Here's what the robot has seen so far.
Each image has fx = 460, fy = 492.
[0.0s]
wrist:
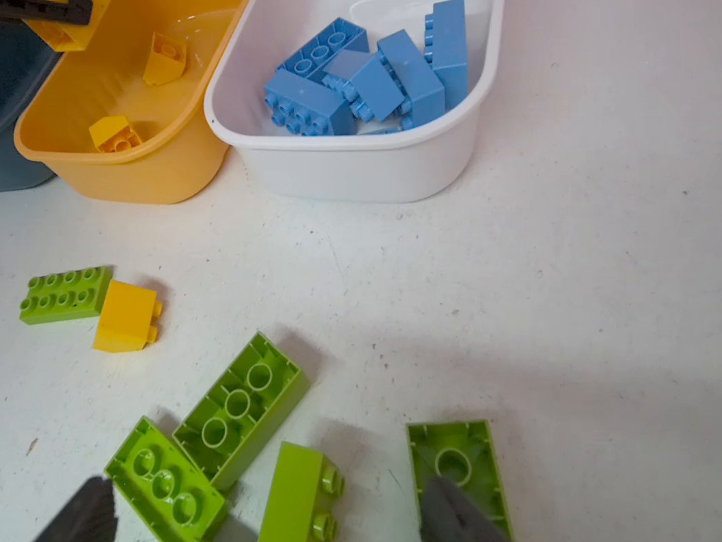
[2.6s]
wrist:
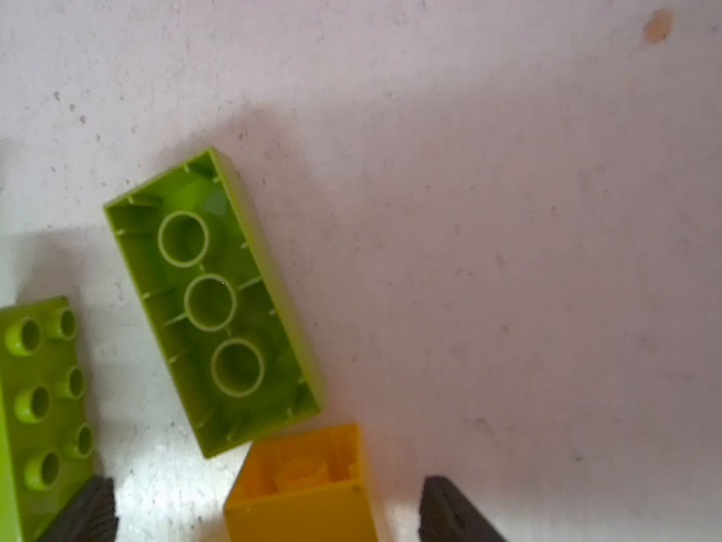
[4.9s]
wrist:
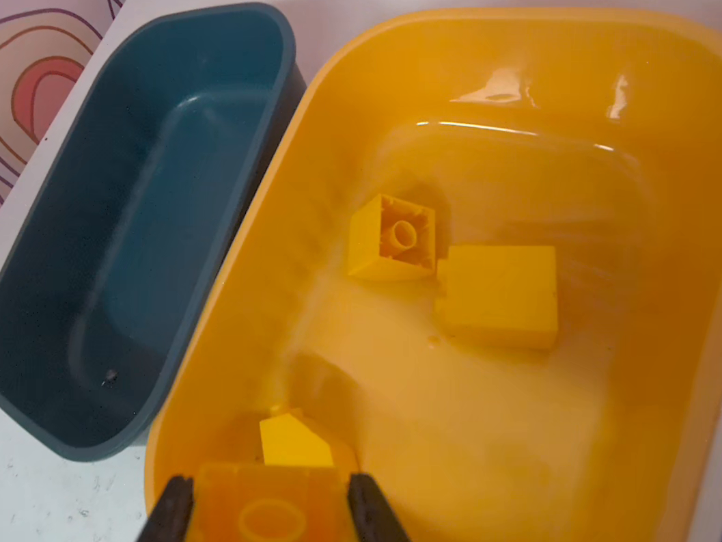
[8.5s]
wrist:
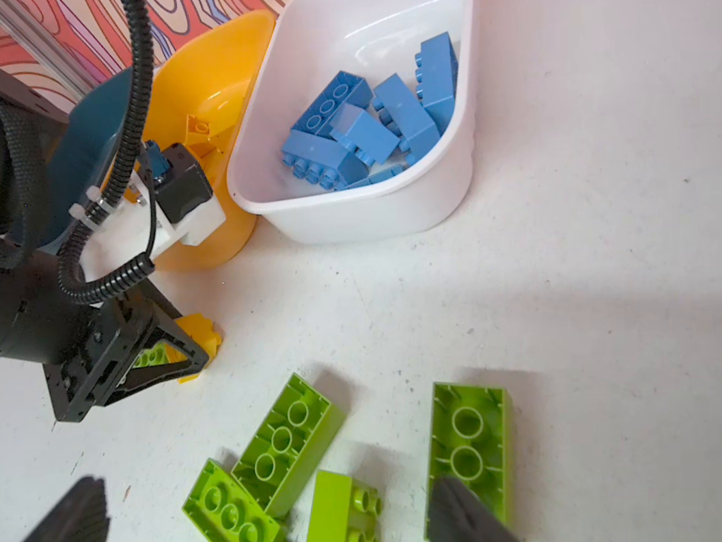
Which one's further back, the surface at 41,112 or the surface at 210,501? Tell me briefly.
My answer is the surface at 210,501.

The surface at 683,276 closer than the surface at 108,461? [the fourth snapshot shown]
yes

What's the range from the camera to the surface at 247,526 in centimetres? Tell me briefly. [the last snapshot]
About 25.2 cm.

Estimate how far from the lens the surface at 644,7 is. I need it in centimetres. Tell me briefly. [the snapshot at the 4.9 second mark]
About 25.9 cm from the camera.

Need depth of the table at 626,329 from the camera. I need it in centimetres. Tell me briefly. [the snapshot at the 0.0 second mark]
The camera is 23.4 cm from the table at 626,329.

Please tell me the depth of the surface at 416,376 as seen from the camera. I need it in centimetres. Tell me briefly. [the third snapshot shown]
I'd say 22.7 cm.

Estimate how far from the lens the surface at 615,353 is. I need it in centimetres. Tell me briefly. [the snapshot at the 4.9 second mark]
20.7 cm, roughly.

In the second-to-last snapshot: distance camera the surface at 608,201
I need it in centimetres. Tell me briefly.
It's 22.6 cm away.

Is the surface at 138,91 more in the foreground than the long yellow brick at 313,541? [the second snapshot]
no

